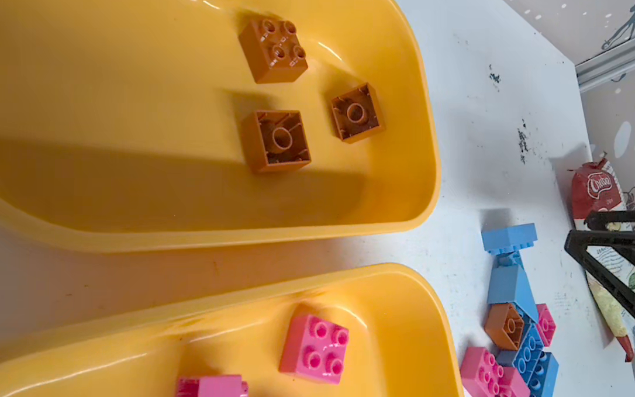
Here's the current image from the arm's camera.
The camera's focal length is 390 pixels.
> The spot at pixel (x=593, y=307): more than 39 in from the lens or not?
Nope.
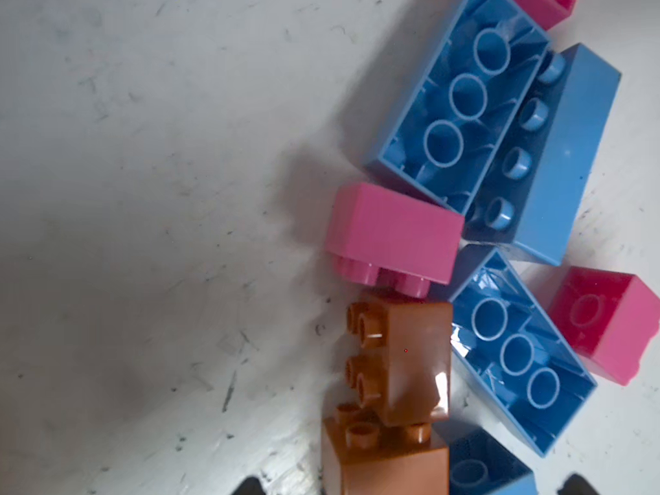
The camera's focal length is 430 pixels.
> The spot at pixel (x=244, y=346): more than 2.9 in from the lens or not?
Yep.
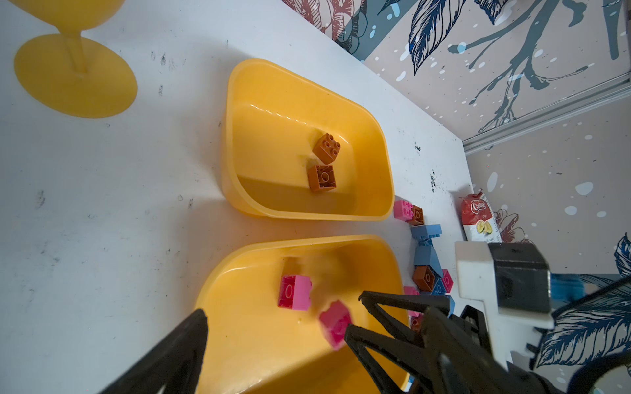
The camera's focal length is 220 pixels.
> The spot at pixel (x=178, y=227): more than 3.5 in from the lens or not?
Yep.
